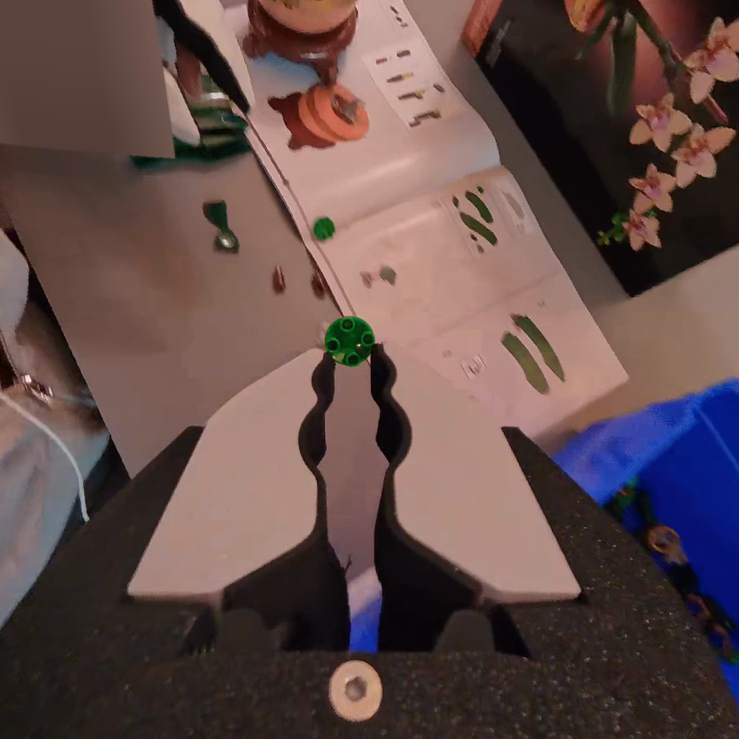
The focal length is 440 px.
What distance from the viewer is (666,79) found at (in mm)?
267

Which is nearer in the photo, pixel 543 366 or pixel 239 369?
pixel 239 369

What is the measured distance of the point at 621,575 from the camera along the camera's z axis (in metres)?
0.07

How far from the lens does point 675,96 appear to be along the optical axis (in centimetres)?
26.7

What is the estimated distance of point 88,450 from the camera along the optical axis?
0.28 metres

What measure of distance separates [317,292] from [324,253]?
3.0 centimetres

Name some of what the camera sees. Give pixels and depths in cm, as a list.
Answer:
- worktop [153, 260]: 29.5 cm

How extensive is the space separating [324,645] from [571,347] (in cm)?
26.9

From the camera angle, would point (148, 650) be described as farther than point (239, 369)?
No

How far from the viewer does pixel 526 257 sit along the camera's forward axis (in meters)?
0.35

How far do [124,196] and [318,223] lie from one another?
13.3cm

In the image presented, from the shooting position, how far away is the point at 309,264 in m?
0.32

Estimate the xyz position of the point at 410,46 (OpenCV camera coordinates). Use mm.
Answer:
(33, -266, 375)

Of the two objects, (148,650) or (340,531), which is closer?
(148,650)

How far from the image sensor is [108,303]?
28.3 centimetres

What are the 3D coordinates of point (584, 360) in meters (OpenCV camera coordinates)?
(0.164, -0.006, 0.340)

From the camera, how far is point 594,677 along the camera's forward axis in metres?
0.05
